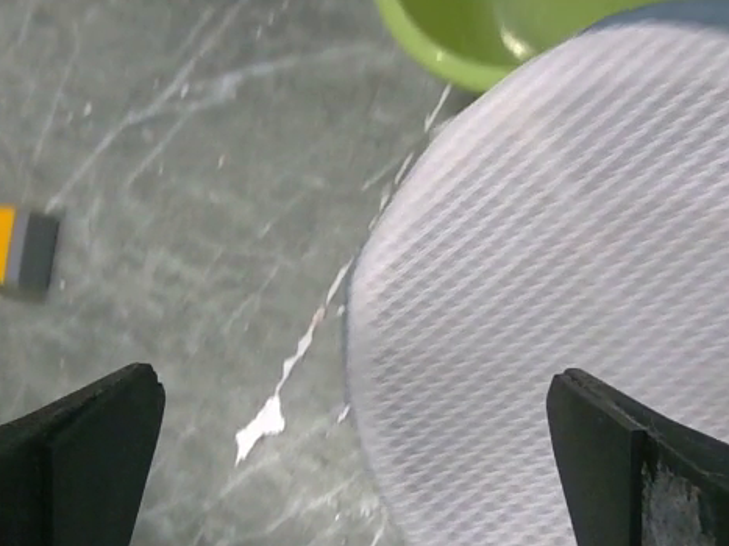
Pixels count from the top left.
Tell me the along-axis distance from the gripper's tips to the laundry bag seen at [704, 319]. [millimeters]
15 millimeters.
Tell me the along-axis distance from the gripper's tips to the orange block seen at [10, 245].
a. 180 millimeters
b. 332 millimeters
a
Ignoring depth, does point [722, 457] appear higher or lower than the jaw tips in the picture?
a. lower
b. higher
a
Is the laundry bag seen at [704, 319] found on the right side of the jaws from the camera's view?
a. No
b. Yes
b
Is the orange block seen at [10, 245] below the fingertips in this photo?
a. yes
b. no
b
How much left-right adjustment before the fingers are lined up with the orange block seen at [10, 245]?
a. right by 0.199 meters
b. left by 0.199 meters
b
